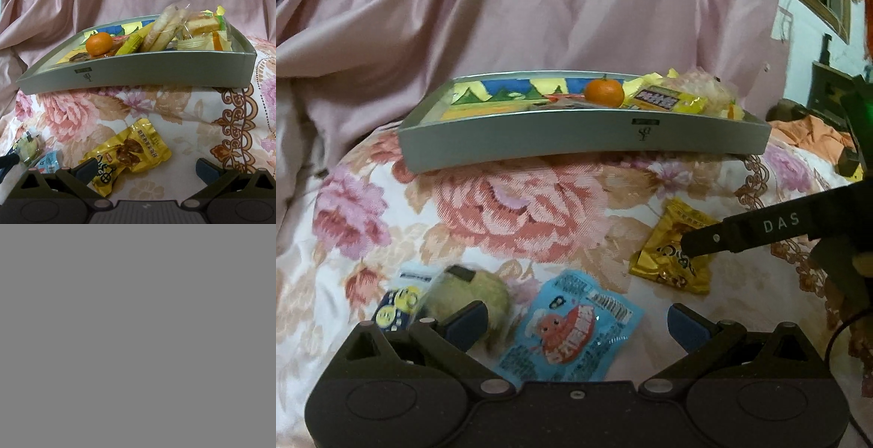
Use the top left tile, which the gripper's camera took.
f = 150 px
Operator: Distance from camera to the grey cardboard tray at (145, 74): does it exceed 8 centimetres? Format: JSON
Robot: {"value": true}
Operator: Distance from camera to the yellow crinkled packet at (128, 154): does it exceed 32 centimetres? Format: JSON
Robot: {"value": false}
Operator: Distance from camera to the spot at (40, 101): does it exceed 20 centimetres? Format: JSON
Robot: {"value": true}
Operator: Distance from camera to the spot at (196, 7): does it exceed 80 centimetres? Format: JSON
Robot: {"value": false}
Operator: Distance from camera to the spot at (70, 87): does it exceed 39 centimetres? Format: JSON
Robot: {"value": false}
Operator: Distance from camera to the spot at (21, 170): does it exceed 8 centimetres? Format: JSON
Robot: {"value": true}
